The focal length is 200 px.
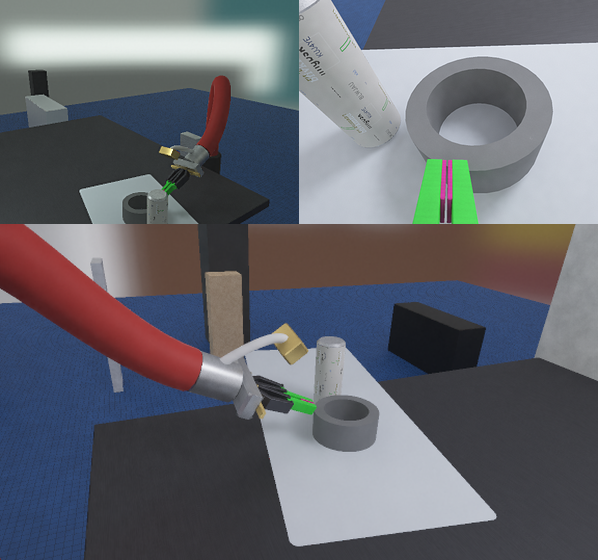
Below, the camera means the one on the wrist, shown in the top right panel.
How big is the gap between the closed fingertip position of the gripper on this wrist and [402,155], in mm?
84

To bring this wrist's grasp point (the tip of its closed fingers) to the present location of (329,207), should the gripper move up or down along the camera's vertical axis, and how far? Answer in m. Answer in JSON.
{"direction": "down", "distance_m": 0.047}

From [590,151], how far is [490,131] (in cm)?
8.2

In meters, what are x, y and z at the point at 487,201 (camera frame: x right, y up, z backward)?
(0.030, -0.069, -0.152)

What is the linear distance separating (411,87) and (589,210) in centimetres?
20.5

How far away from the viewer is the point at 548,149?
0.551ft

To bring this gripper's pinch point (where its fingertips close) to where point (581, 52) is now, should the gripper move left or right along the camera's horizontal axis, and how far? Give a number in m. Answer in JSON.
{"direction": "right", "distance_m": 0.158}

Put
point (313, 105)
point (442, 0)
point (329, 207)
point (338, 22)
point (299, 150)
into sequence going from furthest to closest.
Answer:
1. point (442, 0)
2. point (313, 105)
3. point (299, 150)
4. point (329, 207)
5. point (338, 22)

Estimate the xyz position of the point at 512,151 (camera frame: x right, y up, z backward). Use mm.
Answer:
(40, -25, -122)

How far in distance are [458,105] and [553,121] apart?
0.302ft

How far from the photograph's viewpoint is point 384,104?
0.576 feet

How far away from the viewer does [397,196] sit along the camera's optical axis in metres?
0.165

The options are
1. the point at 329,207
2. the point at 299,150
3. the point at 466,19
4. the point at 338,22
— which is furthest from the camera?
the point at 466,19

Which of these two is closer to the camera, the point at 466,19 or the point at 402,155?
the point at 402,155

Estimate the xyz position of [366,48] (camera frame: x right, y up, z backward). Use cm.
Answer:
(-13.3, 10.3, -32.1)

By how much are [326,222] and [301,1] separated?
0.533 ft

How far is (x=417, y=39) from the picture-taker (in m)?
0.312

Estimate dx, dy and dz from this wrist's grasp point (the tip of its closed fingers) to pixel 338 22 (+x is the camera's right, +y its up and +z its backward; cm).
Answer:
(-6.8, 9.2, -0.6)

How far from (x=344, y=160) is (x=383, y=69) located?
0.137 metres

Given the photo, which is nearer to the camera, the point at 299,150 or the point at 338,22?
the point at 338,22

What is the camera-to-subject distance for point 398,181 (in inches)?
6.83

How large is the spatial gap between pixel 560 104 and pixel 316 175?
24.9 centimetres

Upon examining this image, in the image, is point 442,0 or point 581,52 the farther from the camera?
point 442,0

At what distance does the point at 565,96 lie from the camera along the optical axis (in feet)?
0.651

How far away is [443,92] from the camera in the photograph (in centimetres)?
18.3

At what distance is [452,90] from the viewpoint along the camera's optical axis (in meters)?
0.189

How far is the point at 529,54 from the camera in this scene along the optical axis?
24.5 centimetres
